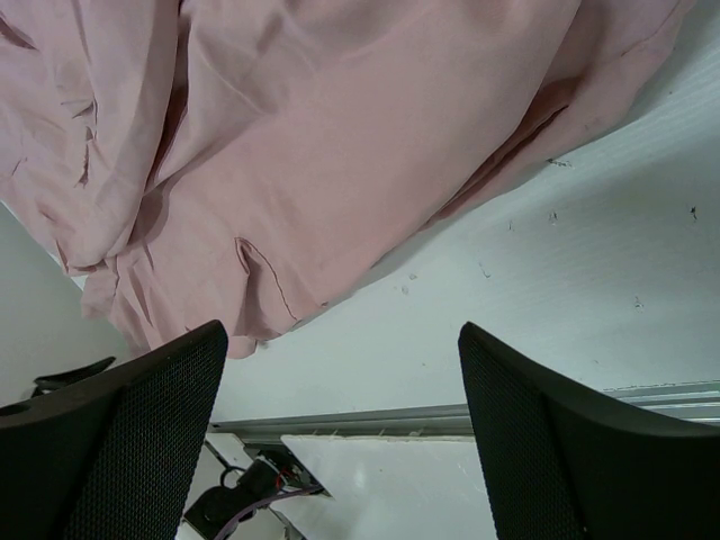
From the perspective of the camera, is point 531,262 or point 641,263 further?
point 531,262

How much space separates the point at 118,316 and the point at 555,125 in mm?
745

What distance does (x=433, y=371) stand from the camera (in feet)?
1.062

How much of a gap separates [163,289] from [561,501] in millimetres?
536

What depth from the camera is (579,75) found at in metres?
0.148

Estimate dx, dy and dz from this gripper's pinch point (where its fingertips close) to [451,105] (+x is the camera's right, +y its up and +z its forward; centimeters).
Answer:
(3.8, 7.7, 0.4)

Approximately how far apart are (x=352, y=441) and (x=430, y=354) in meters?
0.206

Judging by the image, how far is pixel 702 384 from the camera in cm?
20.5

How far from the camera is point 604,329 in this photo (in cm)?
21.8

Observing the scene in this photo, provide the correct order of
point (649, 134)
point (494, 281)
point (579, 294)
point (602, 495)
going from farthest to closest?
point (494, 281) > point (579, 294) > point (649, 134) > point (602, 495)

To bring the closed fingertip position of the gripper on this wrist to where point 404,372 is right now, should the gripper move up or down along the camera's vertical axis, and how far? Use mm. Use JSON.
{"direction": "down", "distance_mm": 59}

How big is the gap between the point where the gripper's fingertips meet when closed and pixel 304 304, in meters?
0.166

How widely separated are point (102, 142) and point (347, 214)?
20.4 centimetres

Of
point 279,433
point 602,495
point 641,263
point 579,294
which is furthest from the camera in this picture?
point 279,433

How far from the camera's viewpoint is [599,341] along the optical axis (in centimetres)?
22.5

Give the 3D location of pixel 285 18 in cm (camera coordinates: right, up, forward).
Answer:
(-2.8, 9.7, 16.4)

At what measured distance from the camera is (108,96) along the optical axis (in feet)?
0.882

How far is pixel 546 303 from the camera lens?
0.230m

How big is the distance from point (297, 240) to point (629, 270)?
0.186 meters

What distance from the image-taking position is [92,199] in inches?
14.97

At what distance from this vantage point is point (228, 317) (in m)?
0.377

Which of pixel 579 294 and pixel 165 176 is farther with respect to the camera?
pixel 165 176

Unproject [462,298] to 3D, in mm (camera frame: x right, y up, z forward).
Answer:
(61, -13, 264)

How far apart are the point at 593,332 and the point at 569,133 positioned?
0.375 feet

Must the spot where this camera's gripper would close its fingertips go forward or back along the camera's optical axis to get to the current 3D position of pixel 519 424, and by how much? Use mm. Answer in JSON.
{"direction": "back", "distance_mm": 56}

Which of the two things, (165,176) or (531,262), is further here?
(165,176)

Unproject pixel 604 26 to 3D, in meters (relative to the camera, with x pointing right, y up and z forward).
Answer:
(0.073, 0.075, 0.130)
